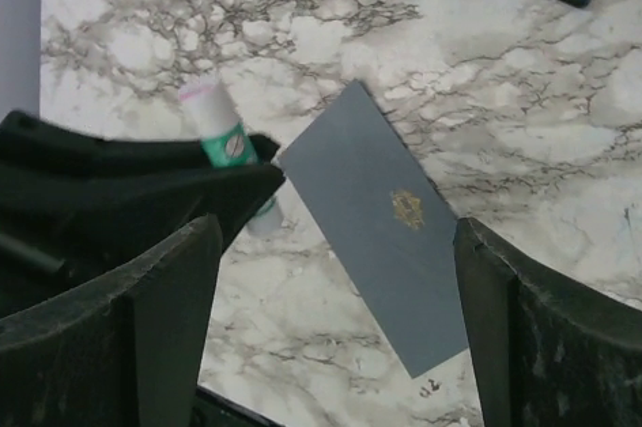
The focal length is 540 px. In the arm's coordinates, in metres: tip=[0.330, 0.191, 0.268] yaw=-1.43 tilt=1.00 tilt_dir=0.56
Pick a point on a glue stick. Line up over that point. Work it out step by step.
Glue stick: pixel (206, 99)
Spot straight below the gripper: (551, 188)
Gap right in the picture ≈ -0.083 m
Gap up in the picture ≈ 0.045 m
Picture right, in the arm's axes = (cos(yaw), sin(yaw)) = (cos(-1.43), sin(-1.43)) = (0.140, -0.990)
Picture up, in the arm's axes = (-sin(yaw), cos(yaw)) = (0.990, 0.140)
Move = gap right × picture right + gap up × picture up = -0.083 × (0.140, -0.990) + 0.045 × (0.990, 0.140) = (0.033, 0.088) m
New position = tip + move = (0.330, 0.191) + (0.033, 0.088) = (0.363, 0.279) m
Distance to move = √(0.033² + 0.088²) = 0.094 m
Lined up before moving (within 0.02 m)? 0.094 ≥ 0.02, so no
